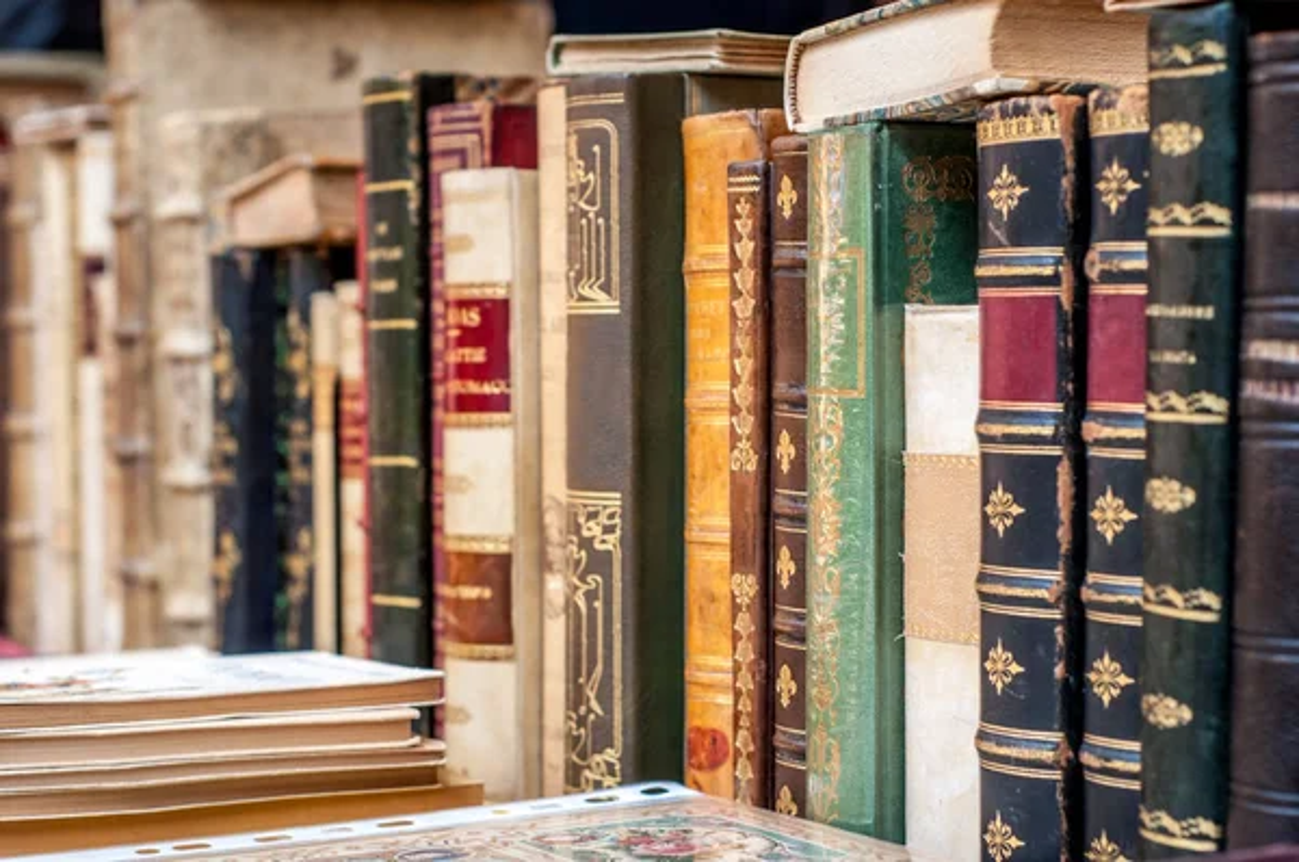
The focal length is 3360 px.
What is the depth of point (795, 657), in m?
1.050
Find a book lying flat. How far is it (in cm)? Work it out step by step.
Pixel: (667, 53)
Endpoints: (546, 55), (786, 50)
Span in pixels = √((786 - 546)² + (55 - 50)²) = 240 px
Physical span ≈ 8.0 cm
Distance = focal length × physical span / span in pixels = 3360 × 8.0 / 240 = 112.0 cm
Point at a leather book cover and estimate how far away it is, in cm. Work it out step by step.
Pixel: (860, 436)
Endpoints: (841, 826), (899, 124)
Span in pixels = √((899 - 841)² + (826 - 124)²) = 704 px
Physical span ≈ 21.3 cm
Distance = focal length × physical span / span in pixels = 3360 × 21.3 / 704 = 101.7 cm
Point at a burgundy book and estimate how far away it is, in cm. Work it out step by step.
Pixel: (460, 152)
Endpoints: (438, 733), (481, 100)
Span in pixels = √((481 - 438)² + (733 - 100)²) = 634 px
Physical span ≈ 22.2 cm
Distance = focal length × physical span / span in pixels = 3360 × 22.2 / 634 = 117.7 cm
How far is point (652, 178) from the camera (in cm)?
110.3
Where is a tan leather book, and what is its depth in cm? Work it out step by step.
Pixel: (550, 423)
Endpoints: (550, 85), (557, 793)
Span in pixels = √((557 - 550)² + (793 - 85)²) = 708 px
Physical span ≈ 24.0 cm
Distance = focal length × physical span / span in pixels = 3360 × 24.0 / 708 = 113.9 cm
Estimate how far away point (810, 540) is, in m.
1.035
